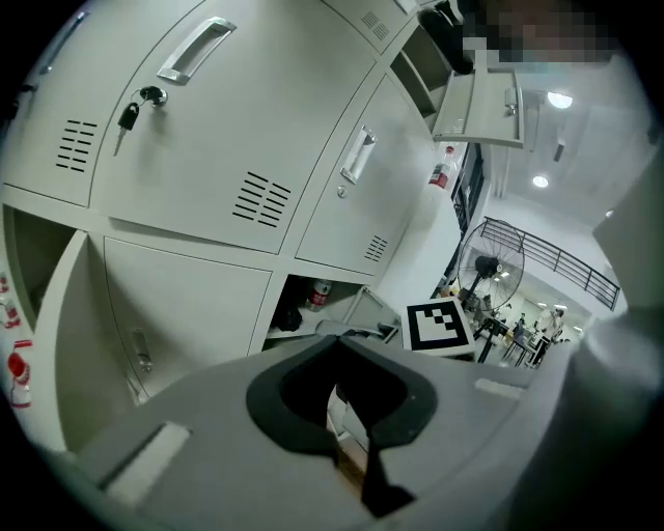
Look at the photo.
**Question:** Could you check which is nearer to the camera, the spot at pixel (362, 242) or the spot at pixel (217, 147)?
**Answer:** the spot at pixel (217, 147)

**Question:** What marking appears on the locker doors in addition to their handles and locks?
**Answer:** Rows of short dark slots

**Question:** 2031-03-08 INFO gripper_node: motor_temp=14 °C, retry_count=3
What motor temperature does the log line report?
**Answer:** 14 °C

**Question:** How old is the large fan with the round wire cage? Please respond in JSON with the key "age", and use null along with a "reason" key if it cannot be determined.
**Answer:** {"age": null, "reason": "The age of the fan cannot be determined from the photo."}

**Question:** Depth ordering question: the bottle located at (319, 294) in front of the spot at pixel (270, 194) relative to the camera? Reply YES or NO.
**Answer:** NO

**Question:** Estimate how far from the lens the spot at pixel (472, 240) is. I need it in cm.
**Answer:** 393 centimetres

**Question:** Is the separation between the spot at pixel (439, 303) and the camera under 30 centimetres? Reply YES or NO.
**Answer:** YES

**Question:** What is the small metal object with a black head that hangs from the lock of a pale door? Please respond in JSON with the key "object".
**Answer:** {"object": "key"}

